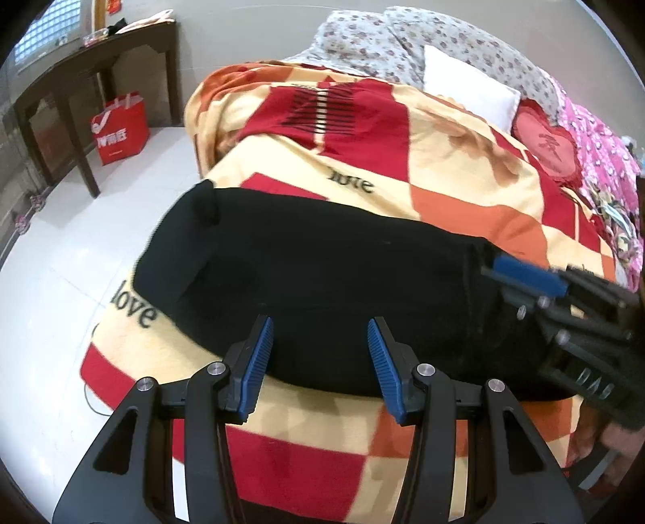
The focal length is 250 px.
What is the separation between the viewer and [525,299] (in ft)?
0.313

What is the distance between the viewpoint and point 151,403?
55 millimetres

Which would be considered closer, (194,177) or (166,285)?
(166,285)

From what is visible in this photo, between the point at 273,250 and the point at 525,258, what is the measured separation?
1.007 ft

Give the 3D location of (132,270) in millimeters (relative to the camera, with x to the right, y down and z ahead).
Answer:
(-160, 6, 168)

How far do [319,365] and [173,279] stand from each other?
100mm

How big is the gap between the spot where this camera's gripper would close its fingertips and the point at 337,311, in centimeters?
2.3

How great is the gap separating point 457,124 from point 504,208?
14.1 centimetres

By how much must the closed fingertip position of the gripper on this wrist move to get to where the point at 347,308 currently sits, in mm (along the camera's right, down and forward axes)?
(17, -7, 22)

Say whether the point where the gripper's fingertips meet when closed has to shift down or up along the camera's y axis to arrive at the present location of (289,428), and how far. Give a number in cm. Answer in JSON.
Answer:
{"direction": "down", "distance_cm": 6.4}

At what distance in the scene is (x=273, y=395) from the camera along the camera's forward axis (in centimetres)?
13.6

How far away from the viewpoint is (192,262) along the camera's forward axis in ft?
0.459

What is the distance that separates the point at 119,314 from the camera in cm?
14.4

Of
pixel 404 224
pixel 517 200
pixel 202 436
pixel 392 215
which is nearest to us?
pixel 202 436

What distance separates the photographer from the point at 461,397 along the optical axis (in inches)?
2.60

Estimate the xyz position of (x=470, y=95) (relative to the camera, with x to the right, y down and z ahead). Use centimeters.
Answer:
(48.8, -54.6, 55.7)

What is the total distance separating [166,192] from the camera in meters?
0.917

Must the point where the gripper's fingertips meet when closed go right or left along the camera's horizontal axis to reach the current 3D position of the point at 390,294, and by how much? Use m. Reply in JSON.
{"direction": "right", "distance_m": 0.047}

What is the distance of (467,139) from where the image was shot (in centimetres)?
28.3

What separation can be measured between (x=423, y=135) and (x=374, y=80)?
174mm

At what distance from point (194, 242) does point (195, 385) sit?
0.353ft

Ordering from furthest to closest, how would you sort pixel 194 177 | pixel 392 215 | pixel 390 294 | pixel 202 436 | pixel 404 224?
pixel 194 177
pixel 392 215
pixel 404 224
pixel 390 294
pixel 202 436

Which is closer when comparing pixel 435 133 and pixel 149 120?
pixel 435 133

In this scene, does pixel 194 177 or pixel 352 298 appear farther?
pixel 194 177

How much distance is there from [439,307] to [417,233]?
6.4cm

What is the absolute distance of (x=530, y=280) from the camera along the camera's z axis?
4.73 inches

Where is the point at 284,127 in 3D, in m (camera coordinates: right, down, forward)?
(-0.048, -0.184, 0.298)
